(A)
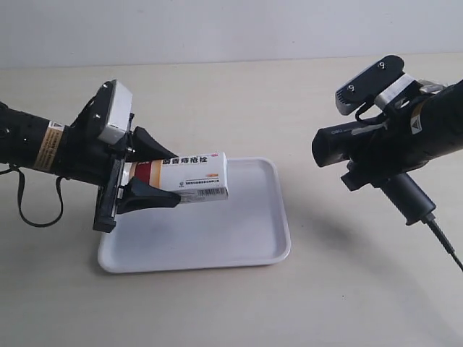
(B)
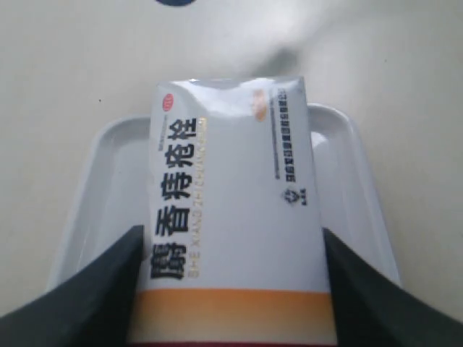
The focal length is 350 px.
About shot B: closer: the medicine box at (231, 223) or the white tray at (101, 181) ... The medicine box.
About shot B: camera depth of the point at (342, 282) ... 9 cm.
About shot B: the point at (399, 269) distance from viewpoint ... 20 cm.
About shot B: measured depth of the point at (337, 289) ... 9 cm.
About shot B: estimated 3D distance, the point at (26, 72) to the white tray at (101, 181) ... 18 cm.
